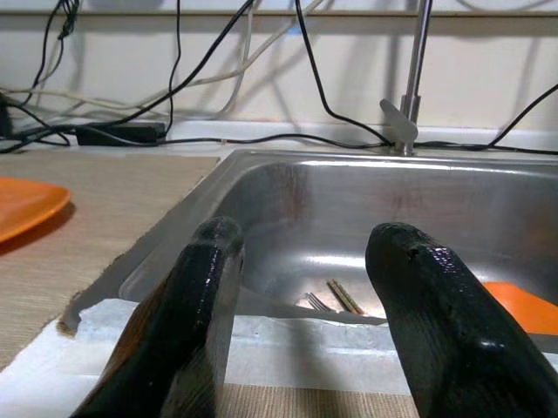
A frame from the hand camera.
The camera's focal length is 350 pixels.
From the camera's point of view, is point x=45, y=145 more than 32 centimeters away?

yes

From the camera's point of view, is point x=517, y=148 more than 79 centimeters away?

no

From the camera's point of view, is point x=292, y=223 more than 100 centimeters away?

no

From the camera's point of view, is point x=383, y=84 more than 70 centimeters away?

no

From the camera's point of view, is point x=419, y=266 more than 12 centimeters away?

no

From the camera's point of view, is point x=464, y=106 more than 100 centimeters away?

no

